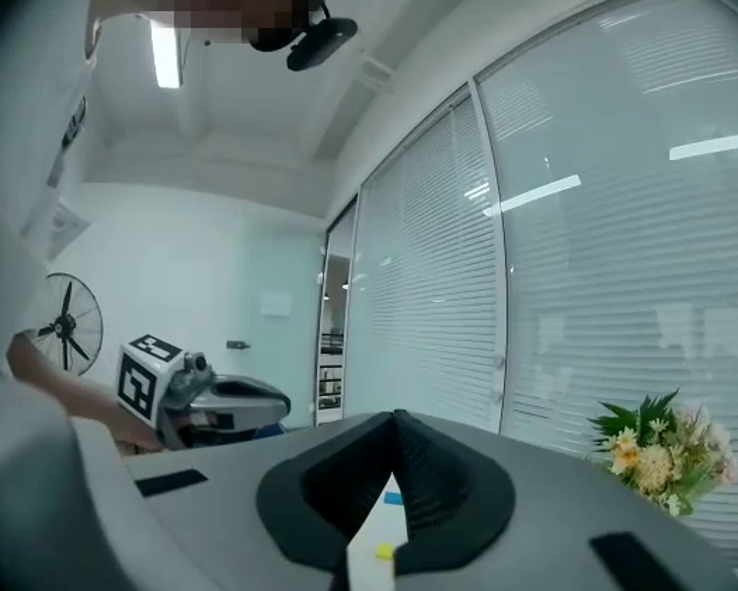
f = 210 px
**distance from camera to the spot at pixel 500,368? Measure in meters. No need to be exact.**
0.5

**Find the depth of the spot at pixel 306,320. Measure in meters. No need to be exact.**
2.2

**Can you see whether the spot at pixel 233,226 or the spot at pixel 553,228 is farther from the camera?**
spot at pixel 233,226

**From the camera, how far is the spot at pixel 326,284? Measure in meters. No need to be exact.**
2.3

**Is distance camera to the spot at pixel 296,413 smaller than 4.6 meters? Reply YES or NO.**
YES

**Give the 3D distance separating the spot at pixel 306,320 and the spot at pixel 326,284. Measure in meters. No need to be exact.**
0.4

